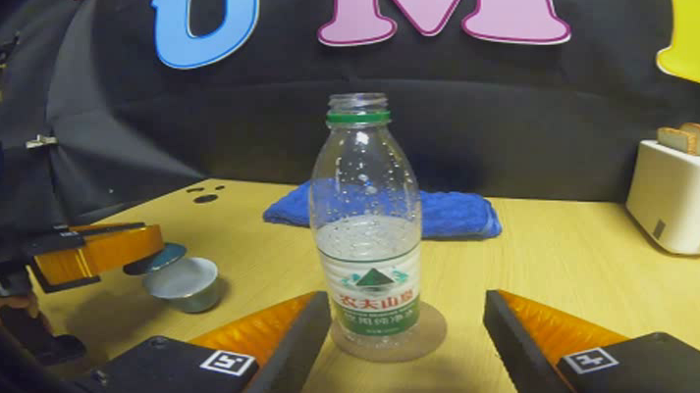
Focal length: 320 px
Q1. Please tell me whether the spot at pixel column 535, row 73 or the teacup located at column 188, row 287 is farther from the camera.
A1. The spot at pixel column 535, row 73.

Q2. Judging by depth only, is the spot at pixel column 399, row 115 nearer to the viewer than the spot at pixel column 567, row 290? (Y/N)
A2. N.

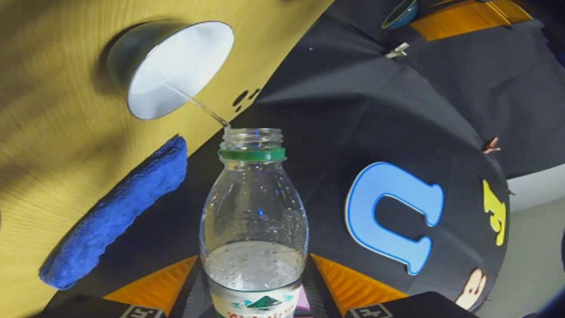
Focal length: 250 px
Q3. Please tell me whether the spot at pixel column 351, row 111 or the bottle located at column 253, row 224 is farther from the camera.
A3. The spot at pixel column 351, row 111.

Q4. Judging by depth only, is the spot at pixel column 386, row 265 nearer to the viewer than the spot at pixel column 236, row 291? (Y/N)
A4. N.

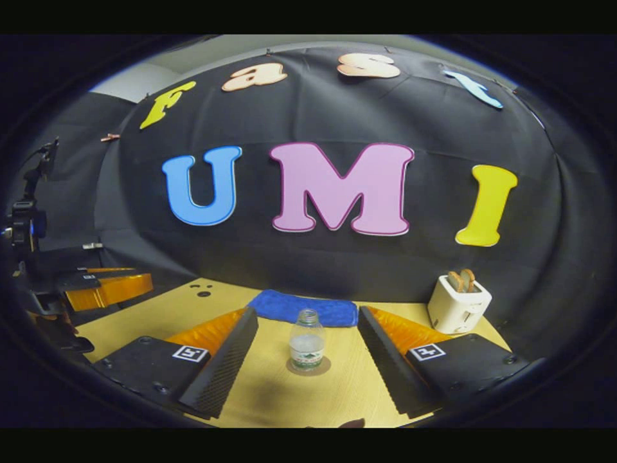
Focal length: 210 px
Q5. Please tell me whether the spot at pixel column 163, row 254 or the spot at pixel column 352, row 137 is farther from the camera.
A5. The spot at pixel column 163, row 254.

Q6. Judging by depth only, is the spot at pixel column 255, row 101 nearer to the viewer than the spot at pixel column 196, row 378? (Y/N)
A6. N.

